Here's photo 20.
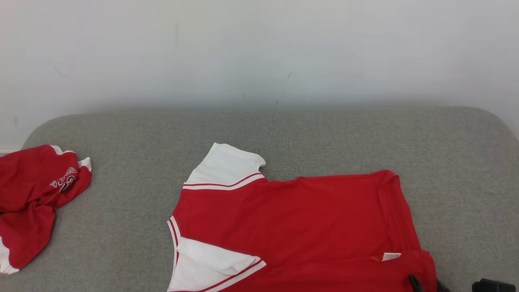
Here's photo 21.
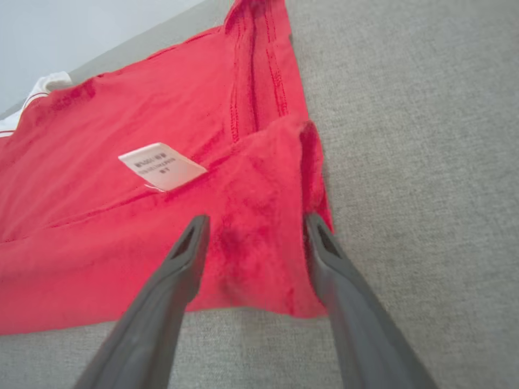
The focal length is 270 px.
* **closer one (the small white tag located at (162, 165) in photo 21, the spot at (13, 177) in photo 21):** small white tag located at (162, 165) in photo 21
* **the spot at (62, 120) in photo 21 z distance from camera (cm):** 26
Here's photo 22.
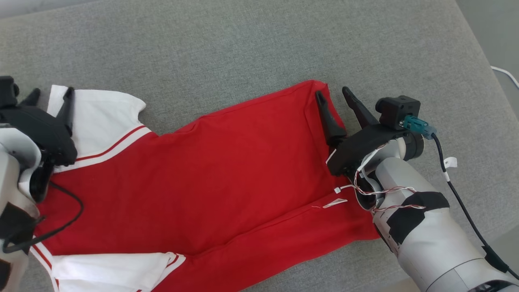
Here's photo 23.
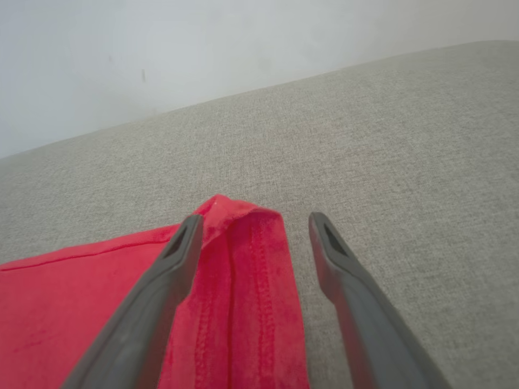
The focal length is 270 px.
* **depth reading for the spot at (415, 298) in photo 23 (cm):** 10
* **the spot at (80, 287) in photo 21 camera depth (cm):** 15
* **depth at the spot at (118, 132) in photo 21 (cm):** 21
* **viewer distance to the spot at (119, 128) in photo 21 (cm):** 21
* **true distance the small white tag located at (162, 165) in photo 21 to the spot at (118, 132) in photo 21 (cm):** 11
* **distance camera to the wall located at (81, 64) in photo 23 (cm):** 40
